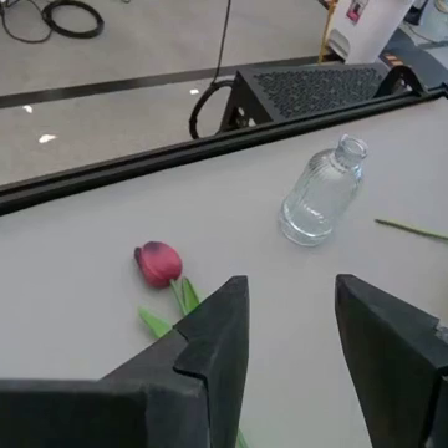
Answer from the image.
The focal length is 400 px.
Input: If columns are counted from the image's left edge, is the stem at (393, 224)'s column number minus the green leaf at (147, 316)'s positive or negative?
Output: positive
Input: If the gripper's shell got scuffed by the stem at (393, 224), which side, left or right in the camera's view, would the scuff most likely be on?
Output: right
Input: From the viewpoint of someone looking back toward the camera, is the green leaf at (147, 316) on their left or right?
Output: right
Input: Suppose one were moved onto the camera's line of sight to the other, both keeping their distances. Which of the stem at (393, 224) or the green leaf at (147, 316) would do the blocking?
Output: the green leaf
